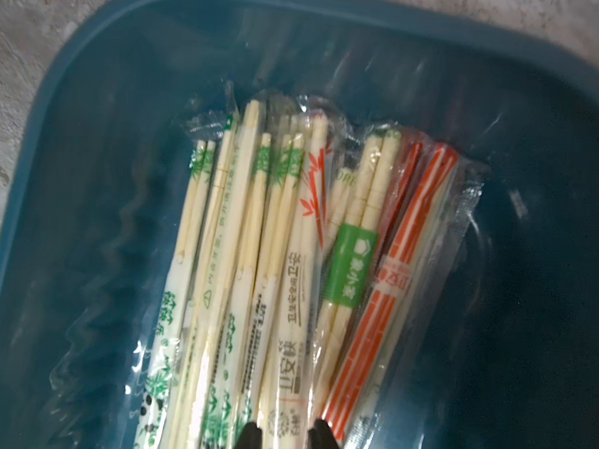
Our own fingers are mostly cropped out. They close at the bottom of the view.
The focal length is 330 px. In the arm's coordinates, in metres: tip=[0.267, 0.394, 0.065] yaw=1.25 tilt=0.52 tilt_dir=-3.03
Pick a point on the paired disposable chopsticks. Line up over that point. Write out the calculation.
Paired disposable chopsticks: pixel (293, 319)
Going straight down, the gripper lands at: (308, 401)
Offset right in the picture ≈ -0.006 m
Offset up in the picture ≈ 0.028 m
Picture right, in the arm's axes = (cos(yaw), sin(yaw)) = (cos(1.25), sin(1.25)) = (0.315, 0.949)
Picture up, in the arm's axes = (-sin(yaw), cos(yaw)) = (-0.949, 0.315)
Move = offset right * picture right + offset up * picture up = -0.006 * (0.315, 0.949) + 0.028 * (-0.949, 0.315) = (-0.028, 0.003) m
New position = tip + move = (0.267, 0.394) + (-0.028, 0.003) = (0.239, 0.397) m
Distance to move = sqrt((-0.028)^2 + 0.003^2) = 0.028 m
Already lined up (within 0.02 m)? 0.028 >= 0.02, so no
